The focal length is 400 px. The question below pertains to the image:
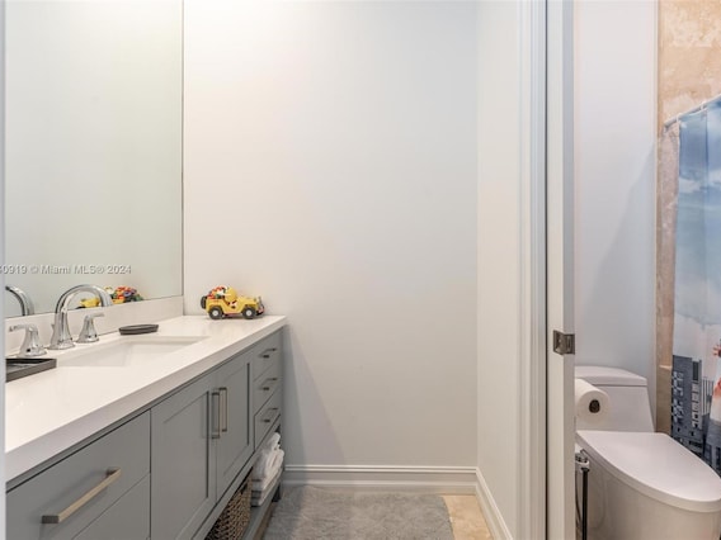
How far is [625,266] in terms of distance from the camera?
6.16 feet

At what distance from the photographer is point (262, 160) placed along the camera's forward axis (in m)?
2.04

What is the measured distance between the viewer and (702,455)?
158 cm

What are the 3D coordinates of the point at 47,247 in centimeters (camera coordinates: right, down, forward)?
(-98, -7, 128)

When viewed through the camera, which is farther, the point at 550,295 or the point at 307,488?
the point at 307,488

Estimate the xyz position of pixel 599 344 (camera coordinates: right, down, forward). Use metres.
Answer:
(1.16, 0.36, 1.89)

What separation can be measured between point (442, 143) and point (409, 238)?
51 cm

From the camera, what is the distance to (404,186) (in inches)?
79.1

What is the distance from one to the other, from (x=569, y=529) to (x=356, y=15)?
90.7 inches

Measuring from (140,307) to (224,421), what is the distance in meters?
0.80

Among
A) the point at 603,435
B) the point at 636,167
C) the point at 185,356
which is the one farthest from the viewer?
the point at 636,167

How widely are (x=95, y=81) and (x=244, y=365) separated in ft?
3.91

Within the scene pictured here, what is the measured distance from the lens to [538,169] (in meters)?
1.26

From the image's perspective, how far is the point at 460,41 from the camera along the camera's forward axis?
6.54 feet

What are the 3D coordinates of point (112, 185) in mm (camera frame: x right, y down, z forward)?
(-979, -334, 1606)

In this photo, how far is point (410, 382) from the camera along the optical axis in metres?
2.00

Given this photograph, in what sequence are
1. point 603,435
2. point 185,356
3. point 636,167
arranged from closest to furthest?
point 185,356, point 603,435, point 636,167

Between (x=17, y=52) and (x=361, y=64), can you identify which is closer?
(x=17, y=52)

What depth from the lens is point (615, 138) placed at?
187cm

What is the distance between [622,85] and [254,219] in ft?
6.31

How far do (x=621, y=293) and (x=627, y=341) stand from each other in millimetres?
236

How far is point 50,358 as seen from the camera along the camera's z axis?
3.62 feet

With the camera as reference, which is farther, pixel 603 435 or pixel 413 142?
pixel 413 142
